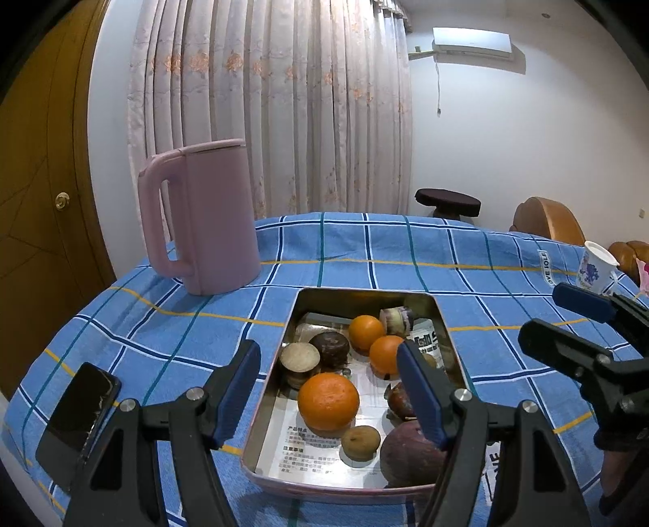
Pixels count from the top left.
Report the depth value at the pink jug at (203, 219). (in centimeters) 29.0 centimeters
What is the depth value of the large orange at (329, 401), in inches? 6.2 inches
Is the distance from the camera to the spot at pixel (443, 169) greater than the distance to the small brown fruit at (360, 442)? yes
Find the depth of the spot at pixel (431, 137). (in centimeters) 211.7 centimeters
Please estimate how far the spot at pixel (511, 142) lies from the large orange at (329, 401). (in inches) 108.3 inches
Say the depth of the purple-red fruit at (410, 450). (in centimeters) 11.3 centimeters
